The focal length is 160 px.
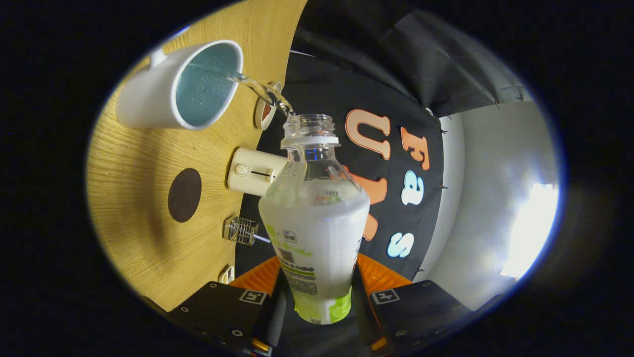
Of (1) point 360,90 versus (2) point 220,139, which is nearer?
(2) point 220,139

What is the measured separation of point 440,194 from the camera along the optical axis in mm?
1071

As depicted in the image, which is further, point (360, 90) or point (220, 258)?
point (360, 90)

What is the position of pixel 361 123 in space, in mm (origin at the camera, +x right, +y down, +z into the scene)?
(212, -371, 780)

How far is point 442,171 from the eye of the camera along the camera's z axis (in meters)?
1.09

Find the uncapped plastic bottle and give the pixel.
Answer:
[317, 238]

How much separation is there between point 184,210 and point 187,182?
0.05 meters

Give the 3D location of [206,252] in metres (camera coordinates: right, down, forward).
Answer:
(-0.262, 0.176, 0.271)

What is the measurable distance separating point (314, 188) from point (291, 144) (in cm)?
3.0

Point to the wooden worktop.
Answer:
(129, 208)

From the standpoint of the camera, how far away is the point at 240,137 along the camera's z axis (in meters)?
0.36

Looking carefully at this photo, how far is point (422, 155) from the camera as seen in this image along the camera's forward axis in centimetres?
96.1

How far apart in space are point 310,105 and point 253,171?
1.779ft

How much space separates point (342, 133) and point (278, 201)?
0.73m

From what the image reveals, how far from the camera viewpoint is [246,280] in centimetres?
8.3

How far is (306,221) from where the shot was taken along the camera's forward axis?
2.70 inches

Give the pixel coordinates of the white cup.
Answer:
[164, 94]

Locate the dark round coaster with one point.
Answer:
[184,195]

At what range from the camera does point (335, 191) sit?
7.6 centimetres

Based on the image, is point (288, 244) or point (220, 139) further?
point (220, 139)

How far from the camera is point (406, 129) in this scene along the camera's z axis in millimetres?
909
